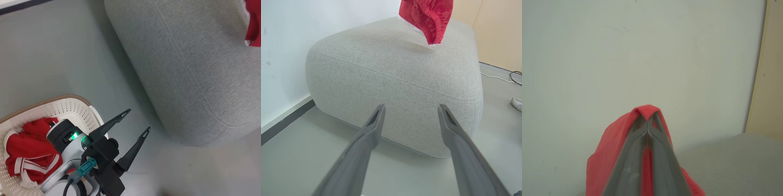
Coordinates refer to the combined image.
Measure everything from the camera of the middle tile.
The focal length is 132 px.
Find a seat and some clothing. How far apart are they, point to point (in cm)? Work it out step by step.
Seat: at (399, 70), depth ≈ 33.2 cm
Clothing: at (428, 16), depth ≈ 32.0 cm
Difference in the image plane ≈ 15.0 cm
Depth difference = 33.2 - 32.0 = 1.2 cm
Distance = √(difference in the image plane² + depth difference²) = √(15.0² + 1.2²) = 15.0 cm
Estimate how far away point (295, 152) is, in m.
0.430
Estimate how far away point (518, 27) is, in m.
1.074
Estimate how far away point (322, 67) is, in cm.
34.9
